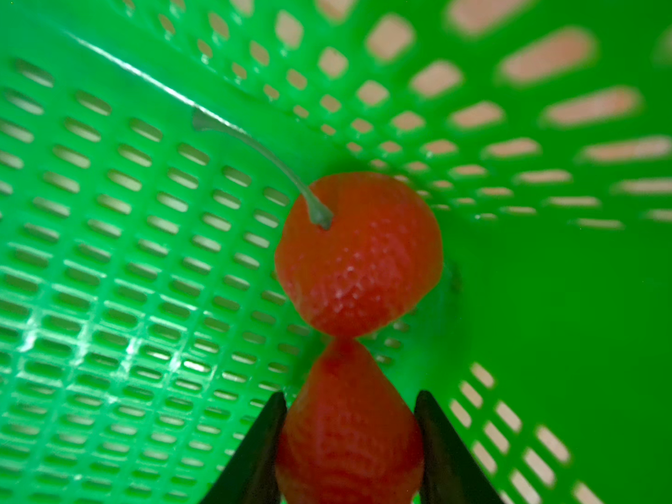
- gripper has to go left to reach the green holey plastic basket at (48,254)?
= Yep.
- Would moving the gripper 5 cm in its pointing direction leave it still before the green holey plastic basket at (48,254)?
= Nope.
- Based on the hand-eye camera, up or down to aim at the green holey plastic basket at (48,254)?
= up
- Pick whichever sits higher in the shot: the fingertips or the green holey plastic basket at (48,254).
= The green holey plastic basket at (48,254).
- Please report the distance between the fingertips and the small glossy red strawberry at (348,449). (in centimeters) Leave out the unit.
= 2.3
